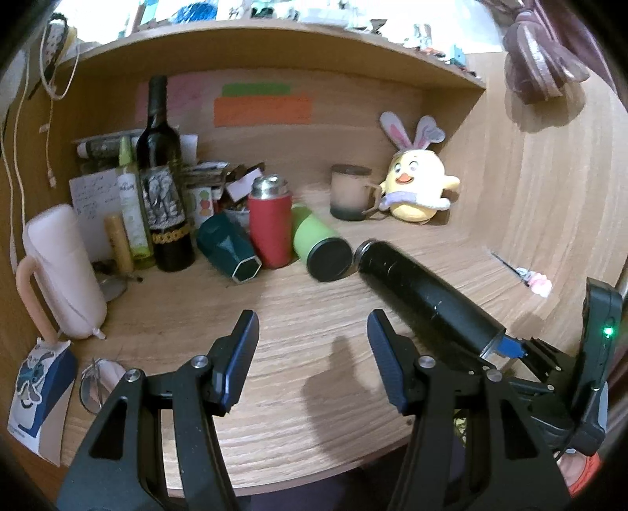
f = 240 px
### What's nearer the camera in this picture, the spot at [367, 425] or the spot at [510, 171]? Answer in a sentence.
The nearer one is the spot at [367, 425].

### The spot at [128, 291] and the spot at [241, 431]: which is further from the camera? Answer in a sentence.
The spot at [128, 291] is the farther one.

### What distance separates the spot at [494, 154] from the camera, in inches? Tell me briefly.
Close to 14.5 inches.

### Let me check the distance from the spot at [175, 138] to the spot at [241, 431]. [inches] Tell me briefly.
Approximately 13.9 inches.

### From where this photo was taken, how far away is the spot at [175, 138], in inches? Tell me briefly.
Somewhere near 10.7 inches.

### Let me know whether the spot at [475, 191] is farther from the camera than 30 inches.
no

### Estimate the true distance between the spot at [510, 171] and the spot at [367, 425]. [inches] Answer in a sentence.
That's roughly 19.7 inches.

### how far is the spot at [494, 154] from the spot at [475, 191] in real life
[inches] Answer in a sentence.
I'd say 4.1 inches.

